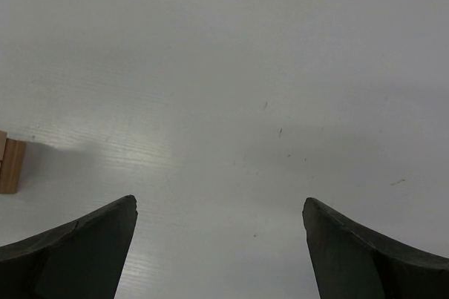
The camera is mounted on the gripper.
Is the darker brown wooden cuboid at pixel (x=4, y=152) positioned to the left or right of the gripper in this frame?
left
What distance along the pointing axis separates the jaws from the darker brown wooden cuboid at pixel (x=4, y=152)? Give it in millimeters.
approximately 122 millimeters
